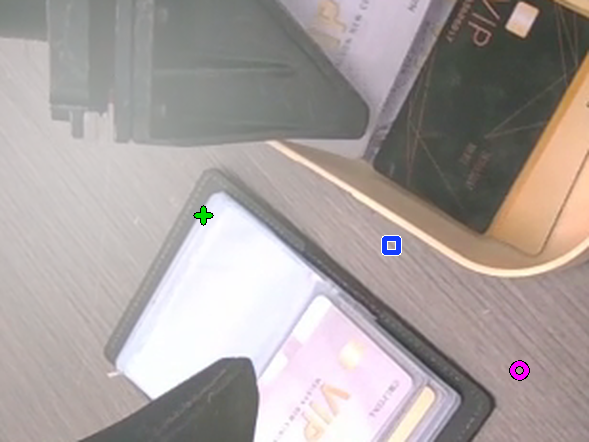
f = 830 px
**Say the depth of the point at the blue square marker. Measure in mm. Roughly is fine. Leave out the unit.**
326

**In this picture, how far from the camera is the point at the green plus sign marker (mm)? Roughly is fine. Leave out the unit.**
361

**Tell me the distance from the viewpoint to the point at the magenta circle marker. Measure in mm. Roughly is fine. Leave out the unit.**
296

